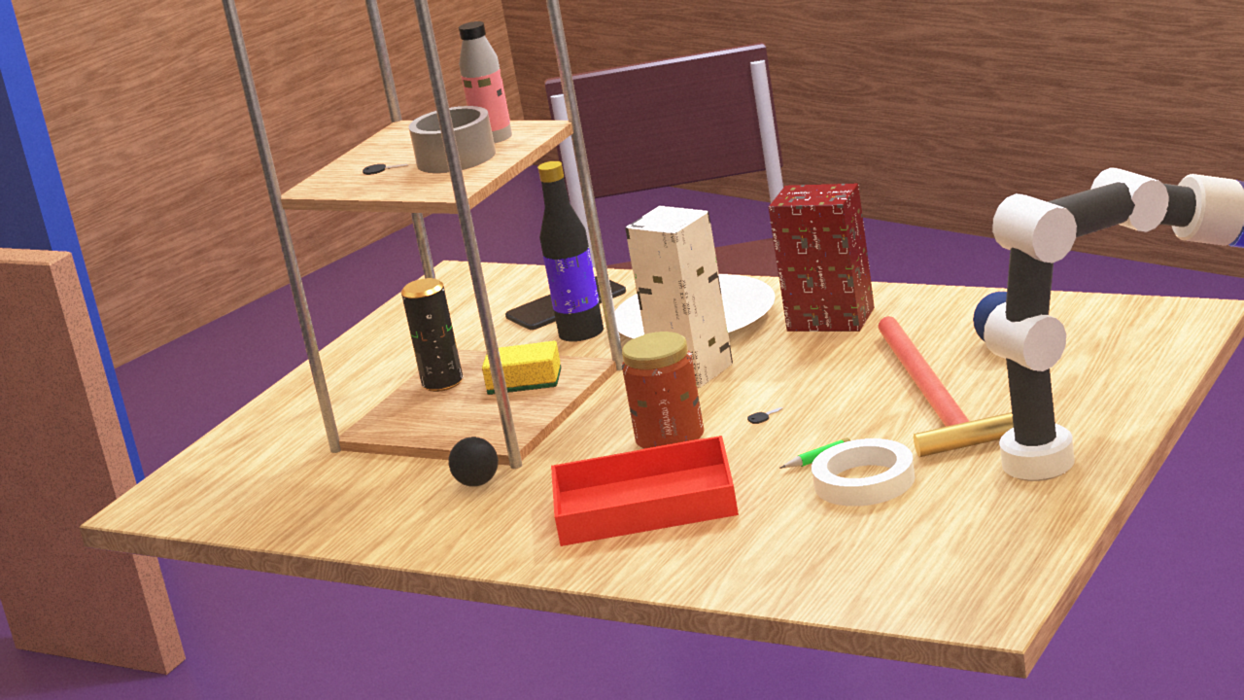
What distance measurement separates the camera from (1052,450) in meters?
2.365

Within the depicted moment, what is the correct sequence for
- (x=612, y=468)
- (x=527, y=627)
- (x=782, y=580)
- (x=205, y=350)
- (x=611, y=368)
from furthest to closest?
(x=205, y=350) > (x=527, y=627) > (x=611, y=368) > (x=612, y=468) > (x=782, y=580)

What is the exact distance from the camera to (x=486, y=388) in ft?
9.124

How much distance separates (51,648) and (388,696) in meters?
0.752

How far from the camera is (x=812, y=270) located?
2.793 meters

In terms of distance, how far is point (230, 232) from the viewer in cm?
581.0

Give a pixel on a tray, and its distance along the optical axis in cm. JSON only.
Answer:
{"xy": [642, 491], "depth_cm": 250.2}

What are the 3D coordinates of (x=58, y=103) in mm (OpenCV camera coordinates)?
(-1335, -584, 5388)

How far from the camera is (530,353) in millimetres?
2784

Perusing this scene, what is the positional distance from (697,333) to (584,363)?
180mm

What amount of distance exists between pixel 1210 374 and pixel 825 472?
0.479m

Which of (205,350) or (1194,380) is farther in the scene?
(205,350)

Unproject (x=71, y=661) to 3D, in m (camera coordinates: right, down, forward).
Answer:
(-1.039, 0.588, 4.290)

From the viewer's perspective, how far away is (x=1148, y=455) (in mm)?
2390

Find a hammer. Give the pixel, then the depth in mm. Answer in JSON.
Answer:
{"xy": [940, 401], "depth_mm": 2537}

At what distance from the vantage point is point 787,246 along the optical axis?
2.790m

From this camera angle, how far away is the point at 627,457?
99.26 inches

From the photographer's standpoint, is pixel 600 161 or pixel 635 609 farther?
pixel 600 161

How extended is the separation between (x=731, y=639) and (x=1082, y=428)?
1.583 meters
